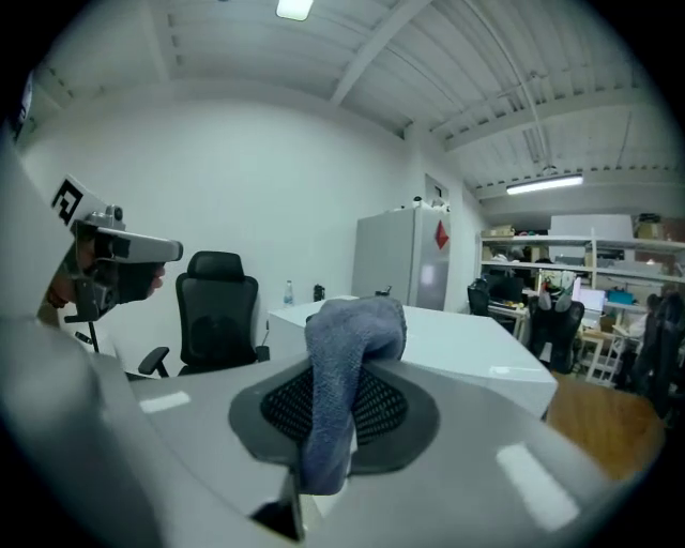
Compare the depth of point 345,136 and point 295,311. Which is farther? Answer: Point 345,136
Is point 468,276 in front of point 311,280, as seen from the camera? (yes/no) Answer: No
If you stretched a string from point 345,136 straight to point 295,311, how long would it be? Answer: 1.62 m
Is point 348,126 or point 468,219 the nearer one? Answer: Point 348,126
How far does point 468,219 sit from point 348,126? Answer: 2.39 m
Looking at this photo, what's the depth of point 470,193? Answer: 2.36 m
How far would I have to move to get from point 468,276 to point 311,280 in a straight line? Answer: 2.59 m
